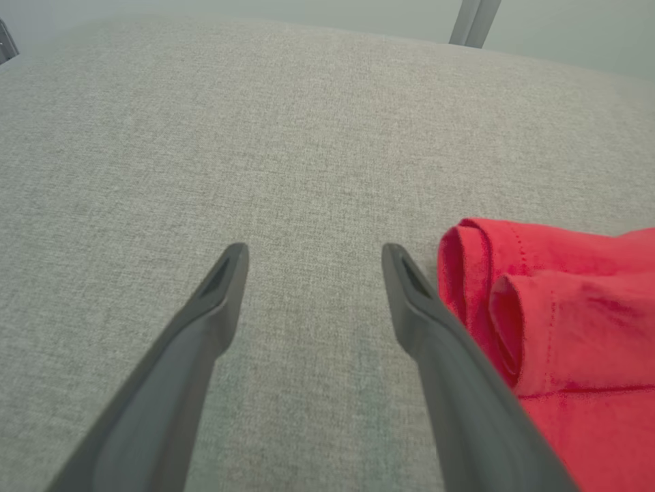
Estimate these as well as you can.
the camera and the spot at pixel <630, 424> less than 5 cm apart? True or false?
false
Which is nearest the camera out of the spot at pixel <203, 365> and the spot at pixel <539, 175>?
the spot at pixel <203, 365>
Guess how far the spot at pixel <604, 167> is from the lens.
21.4 cm
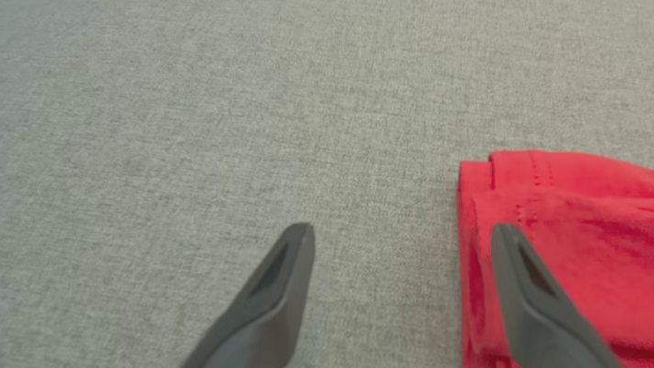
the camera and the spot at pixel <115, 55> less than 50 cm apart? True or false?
true
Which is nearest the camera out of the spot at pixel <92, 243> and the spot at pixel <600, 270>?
the spot at pixel <600, 270>
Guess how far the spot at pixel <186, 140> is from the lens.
17.8 cm
